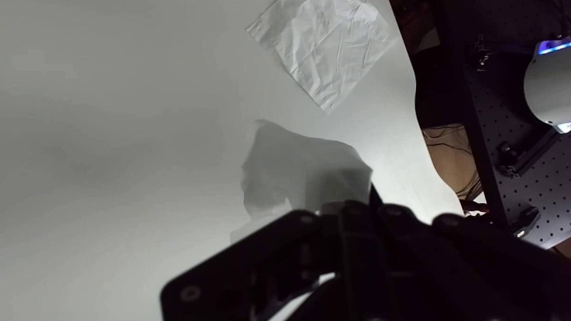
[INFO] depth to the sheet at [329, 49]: 630mm
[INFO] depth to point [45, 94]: 521mm
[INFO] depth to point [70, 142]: 528mm
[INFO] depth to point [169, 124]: 562mm
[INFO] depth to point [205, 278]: 91mm
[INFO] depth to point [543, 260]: 99mm
